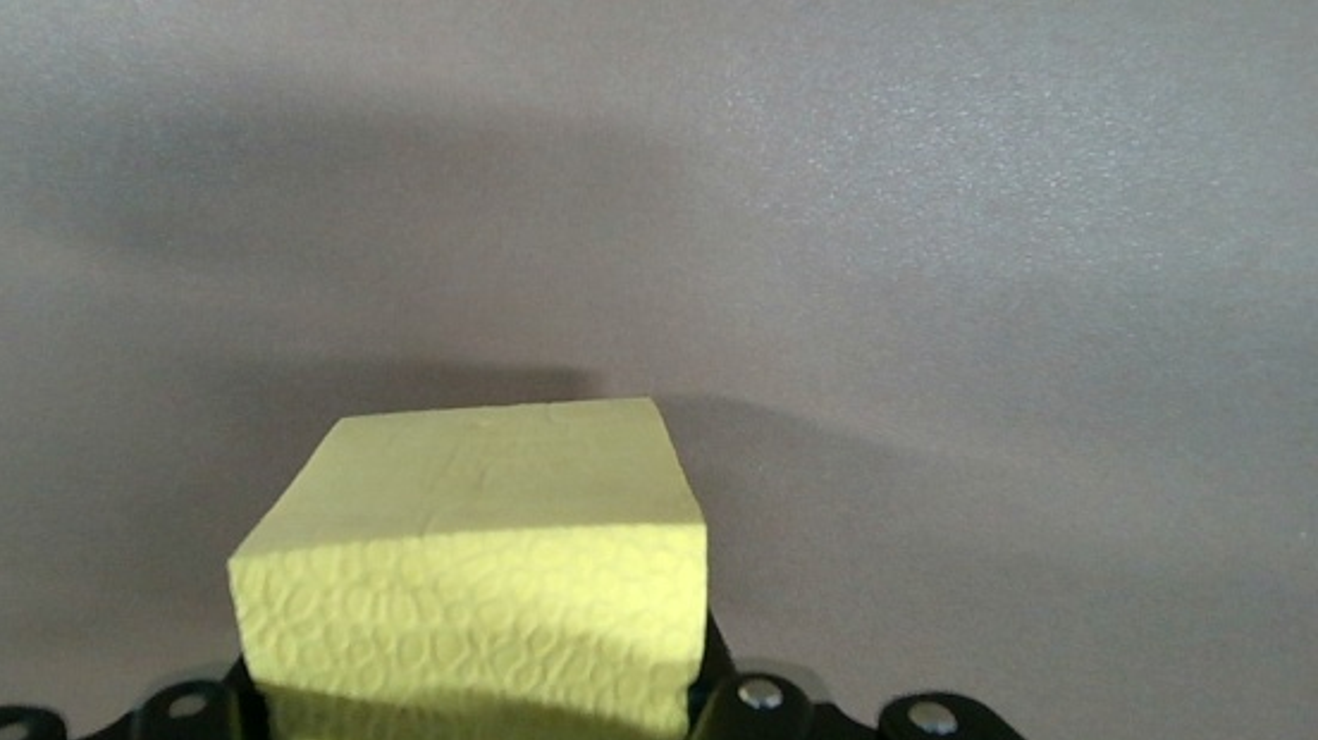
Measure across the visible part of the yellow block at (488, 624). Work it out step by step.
Physical size ~ 5.9 cm
Opposite edges: (242, 637), (705, 614)
Size in the image = sqrt((705 - 242)**2 + (637 - 614)**2) = 464 px
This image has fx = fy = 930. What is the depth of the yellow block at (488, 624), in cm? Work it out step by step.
Distance from the camera = focal length * physical size / size in the image = 930 * 5.9 / 464 = 11.8 cm
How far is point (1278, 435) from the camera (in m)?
0.193
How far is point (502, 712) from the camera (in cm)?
11.9
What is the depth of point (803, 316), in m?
0.197
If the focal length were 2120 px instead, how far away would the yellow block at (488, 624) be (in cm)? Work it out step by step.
Distance from the camera = focal length * physical size / size in the image = 2120 * 5.9 / 464 = 27.0 cm
